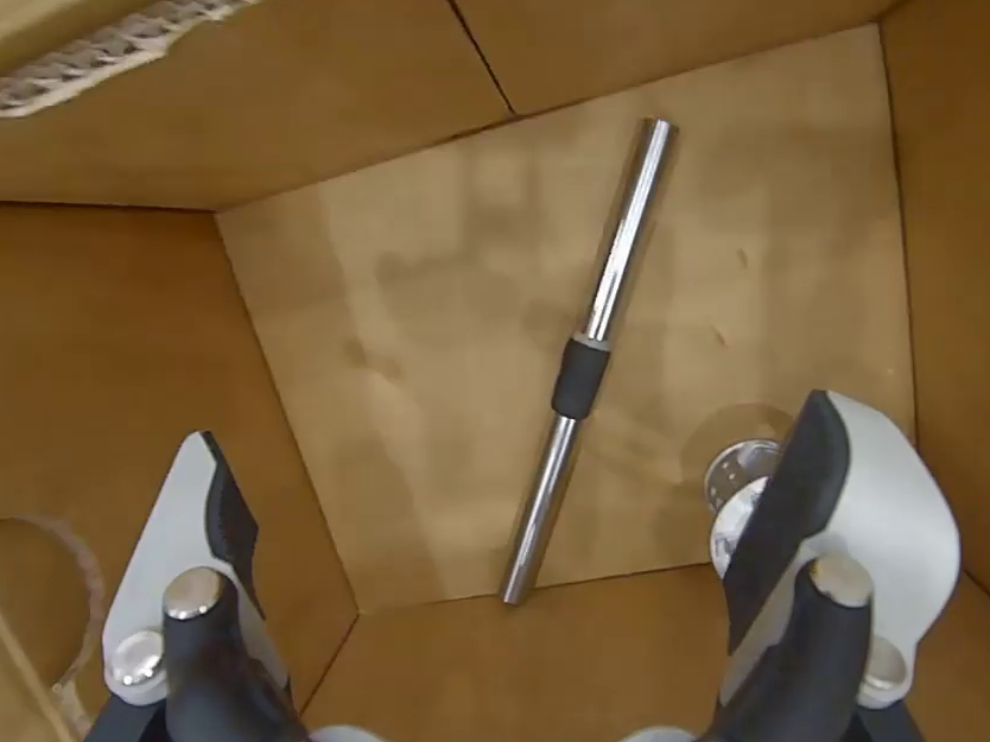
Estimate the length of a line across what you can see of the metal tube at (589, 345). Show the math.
Physical size ≈ 23.2 cm
Opposite edges: (515, 605), (654, 118)
Size in pixels = √((654 − 515)² + (605 − 118)²) = 506 px
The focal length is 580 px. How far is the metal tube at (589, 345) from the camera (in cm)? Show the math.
Depth = focal length × physical size ÷ size in pixels = 580 × 23.2 ÷ 506 = 26.6 cm
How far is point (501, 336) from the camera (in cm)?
26.8
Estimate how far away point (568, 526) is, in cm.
28.8
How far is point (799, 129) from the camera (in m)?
0.23
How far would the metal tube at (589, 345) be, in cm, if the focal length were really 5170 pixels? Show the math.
Depth = focal length × physical size ÷ size in pixels = 5170 × 23.2 ÷ 506 = 237.0 cm
